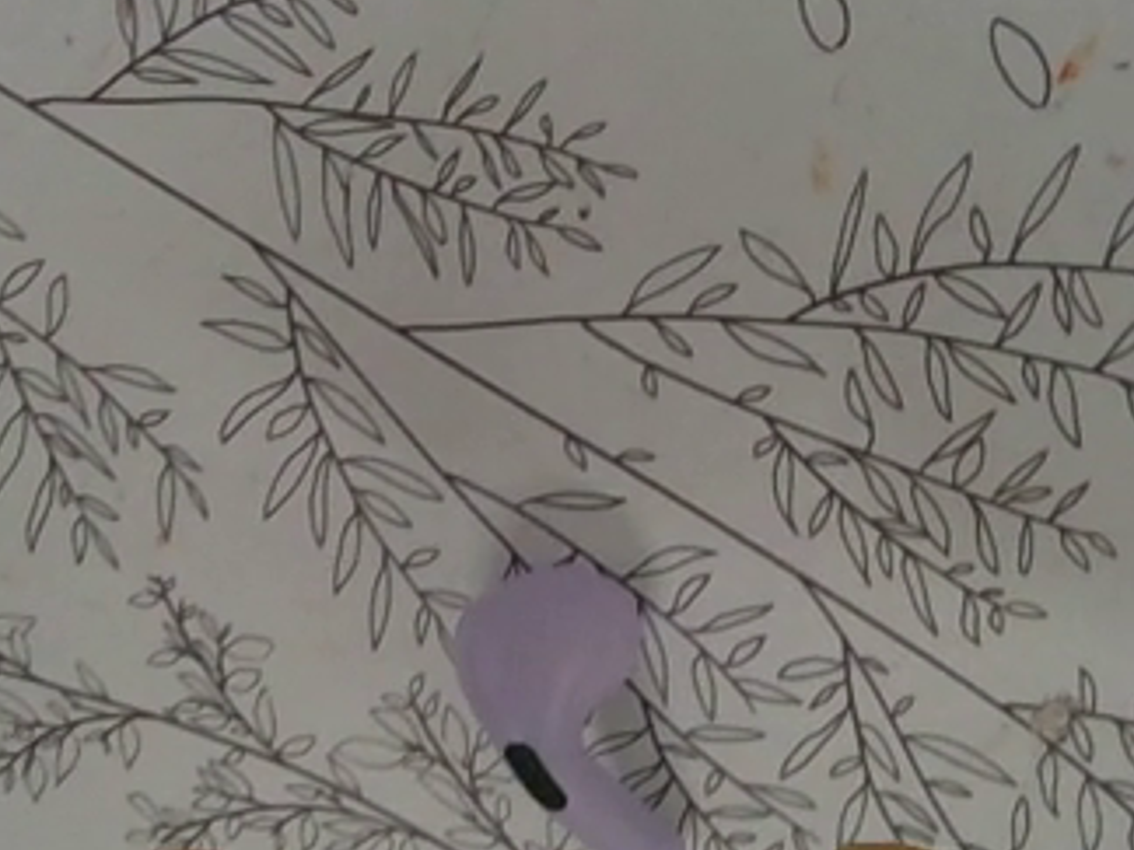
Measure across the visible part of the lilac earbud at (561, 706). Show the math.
Real size ≈ 2.4 cm
Edges: (535, 570), (587, 842)
Size in pixels = sqrt((587 - 535)^2 + (842 - 570)^2) = 277 px
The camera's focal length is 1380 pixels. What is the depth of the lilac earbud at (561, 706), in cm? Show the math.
Depth = focal length * real size / size in pixels = 1380 * 2.4 / 277 = 12.0 cm
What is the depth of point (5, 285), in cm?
13.2
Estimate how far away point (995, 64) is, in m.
0.107
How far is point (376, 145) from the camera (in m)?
0.120
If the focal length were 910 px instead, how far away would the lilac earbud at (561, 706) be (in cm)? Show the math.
Depth = focal length * real size / size in pixels = 910 * 2.4 / 277 = 7.9 cm
